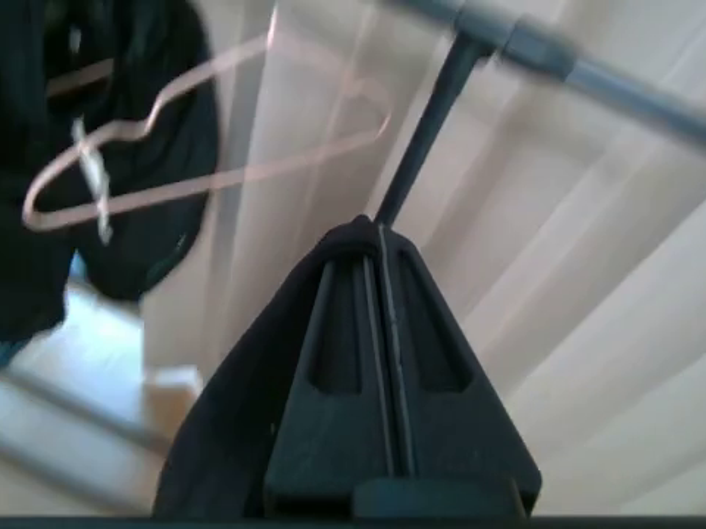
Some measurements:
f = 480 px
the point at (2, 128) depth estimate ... 44 cm
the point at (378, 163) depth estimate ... 71 cm
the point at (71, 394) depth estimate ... 122 cm
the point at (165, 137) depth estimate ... 67 cm
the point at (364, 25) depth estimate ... 62 cm
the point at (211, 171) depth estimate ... 79 cm
